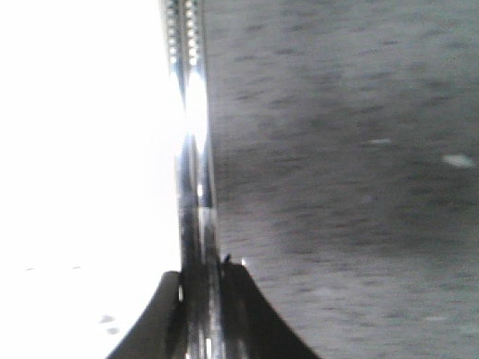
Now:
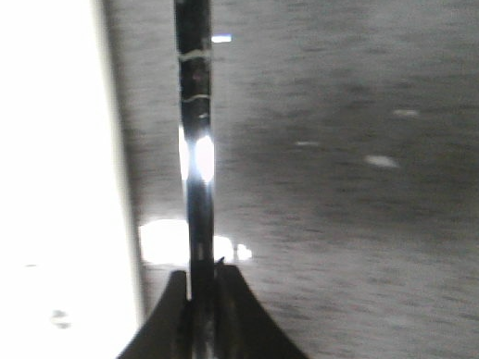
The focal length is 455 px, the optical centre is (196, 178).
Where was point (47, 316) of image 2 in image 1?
[97, 321]
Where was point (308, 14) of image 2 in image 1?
[380, 6]
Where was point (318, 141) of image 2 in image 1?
[388, 139]
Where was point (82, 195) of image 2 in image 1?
[135, 194]
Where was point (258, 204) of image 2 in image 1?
[321, 206]
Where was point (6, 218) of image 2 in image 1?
[53, 217]
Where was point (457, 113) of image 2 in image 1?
out of view
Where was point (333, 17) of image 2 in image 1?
[407, 10]
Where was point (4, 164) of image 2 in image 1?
[53, 160]
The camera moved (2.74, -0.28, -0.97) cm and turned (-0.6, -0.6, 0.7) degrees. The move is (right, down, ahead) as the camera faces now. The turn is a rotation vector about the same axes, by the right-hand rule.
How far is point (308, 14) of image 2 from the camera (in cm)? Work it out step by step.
Match in image 1: (380, 6)
Lens distortion: small
Corrected for the turn = (380, 6) rotated by (0.6, 0.6, -0.7) degrees = (384, -3)
Disparity in x = 384 - 308 = 76 px
Pixels from centre = 384 - 196 = 188 px
Depth = (focal length × move right - pixels from centre × move ahead) / disparity = (455 × 2.74 - 188 × (-0.97)) / 76 = (1246.7 - (-182.36)) / 76 = 1429.06 / 76 = 18.8 cm
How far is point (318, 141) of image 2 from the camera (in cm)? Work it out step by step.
Match in image 1: (388, 139)
Lens distortion: small
Corrected for the turn = (388, 139) rotated by (0.6, 0.6, -0.7) degrees = (393, 132)
Disparity in x = 393 - 318 = 75 px
Pixels from centre = 393 - 196 = 197 px
Depth = (focal length × move right - pixels from centre × move ahead) / disparity = (455 × 2.74 - 197 × (-0.97)) / 75 = (1246.7 - (-191.09)) / 75 = 1437.79 / 75 = 19.2 cm
